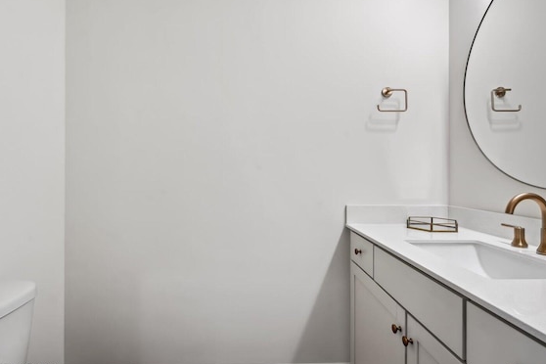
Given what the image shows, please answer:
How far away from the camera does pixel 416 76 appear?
170cm

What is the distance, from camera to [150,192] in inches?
63.5

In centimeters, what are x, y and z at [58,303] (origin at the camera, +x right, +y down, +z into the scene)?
(-108, 61, 156)

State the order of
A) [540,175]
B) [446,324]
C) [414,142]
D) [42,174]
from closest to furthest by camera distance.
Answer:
[446,324]
[540,175]
[42,174]
[414,142]

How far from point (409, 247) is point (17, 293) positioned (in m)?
1.37

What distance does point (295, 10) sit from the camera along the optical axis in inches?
64.9

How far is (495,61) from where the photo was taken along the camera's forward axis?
140 cm

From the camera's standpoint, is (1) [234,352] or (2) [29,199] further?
(1) [234,352]

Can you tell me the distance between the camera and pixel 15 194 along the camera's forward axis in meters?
1.26

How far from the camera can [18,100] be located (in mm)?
1264

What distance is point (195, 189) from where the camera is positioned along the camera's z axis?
64.1 inches

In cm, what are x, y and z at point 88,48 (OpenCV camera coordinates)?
(-95, -69, 159)

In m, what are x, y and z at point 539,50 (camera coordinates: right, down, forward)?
(0.97, -0.48, 1.18)

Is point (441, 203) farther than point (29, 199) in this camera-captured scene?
Yes

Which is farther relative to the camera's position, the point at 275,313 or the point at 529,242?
the point at 275,313

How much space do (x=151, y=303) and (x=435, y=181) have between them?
5.34 feet

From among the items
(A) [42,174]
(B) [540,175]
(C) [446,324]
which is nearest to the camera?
(C) [446,324]

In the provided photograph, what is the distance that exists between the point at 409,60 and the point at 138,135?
4.84 feet

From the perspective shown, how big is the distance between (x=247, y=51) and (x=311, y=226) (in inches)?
38.3

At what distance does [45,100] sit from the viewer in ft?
4.72

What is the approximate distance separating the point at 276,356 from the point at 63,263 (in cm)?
120

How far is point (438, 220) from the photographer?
1.68 meters

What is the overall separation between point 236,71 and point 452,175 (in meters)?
1.26
